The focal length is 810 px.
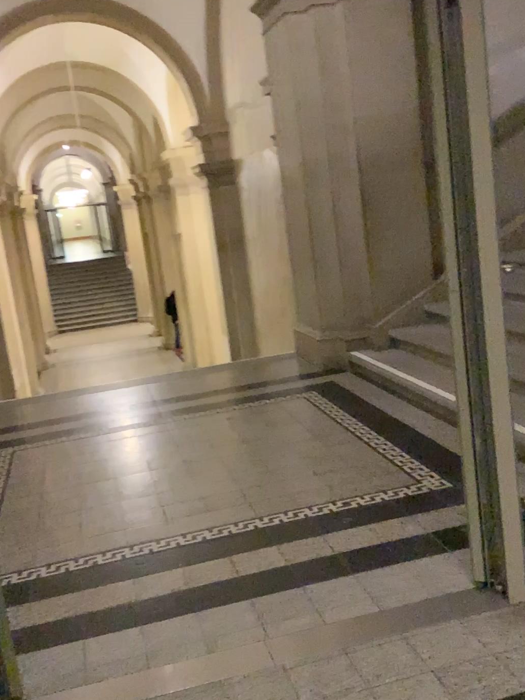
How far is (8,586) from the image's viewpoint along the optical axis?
3306 millimetres

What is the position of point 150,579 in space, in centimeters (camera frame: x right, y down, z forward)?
(-44, 91, 325)

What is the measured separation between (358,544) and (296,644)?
0.75 metres

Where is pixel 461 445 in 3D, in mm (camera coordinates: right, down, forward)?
(682, 326, 2793)

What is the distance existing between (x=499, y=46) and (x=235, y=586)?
228cm

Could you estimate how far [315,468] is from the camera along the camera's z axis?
4306 mm

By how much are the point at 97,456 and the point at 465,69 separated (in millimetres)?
3290

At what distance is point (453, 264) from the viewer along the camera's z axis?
2.69 meters

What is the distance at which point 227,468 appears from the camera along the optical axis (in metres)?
4.46

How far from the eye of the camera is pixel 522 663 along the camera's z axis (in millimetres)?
2389

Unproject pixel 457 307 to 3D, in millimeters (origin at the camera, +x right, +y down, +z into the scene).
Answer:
(644, -142, 2681)

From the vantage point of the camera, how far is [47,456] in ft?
16.4

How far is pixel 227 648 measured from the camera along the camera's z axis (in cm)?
269

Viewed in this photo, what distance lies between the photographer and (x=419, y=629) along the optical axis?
8.71ft

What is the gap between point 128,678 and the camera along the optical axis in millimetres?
2591

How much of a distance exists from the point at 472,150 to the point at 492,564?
1410 mm
